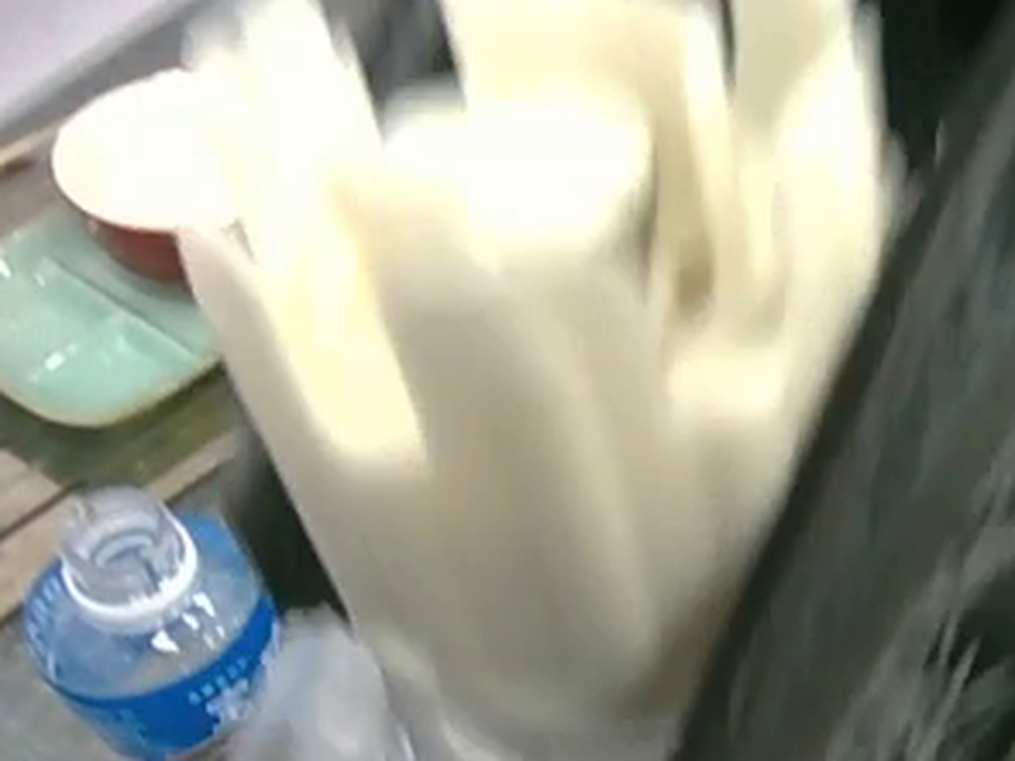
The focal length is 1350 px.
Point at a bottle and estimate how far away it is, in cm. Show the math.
Location: (149, 621)
Opposite edges: (98, 730), (204, 518)
Apparent span = sqrt((204 - 98)**2 + (730 - 518)**2) = 237 px
True span ~ 6.1 cm
Distance = focal length * true span / apparent span = 1350 * 6.1 / 237 = 34.7 cm
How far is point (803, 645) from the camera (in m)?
0.06
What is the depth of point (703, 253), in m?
0.06
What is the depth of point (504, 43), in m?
0.07
